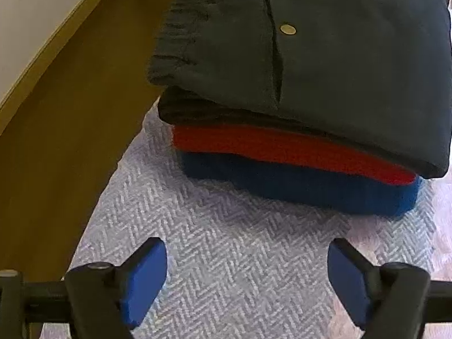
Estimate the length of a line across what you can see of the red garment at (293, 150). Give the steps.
Physical span ≈ 23.0 cm
Opposite edges: (173, 131), (401, 168)
Span in pixels = √((401 − 173)² + (168 − 131)²) = 231 px
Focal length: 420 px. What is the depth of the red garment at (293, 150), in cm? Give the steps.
Depth = focal length × physical span / span in pixels = 420 × 23.0 / 231 = 41.8 cm
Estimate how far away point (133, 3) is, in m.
1.573
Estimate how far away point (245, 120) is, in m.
0.379
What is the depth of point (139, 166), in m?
0.459
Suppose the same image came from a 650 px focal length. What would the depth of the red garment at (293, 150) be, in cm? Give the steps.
Depth = focal length × physical span / span in pixels = 650 × 23.0 / 231 = 64.7 cm
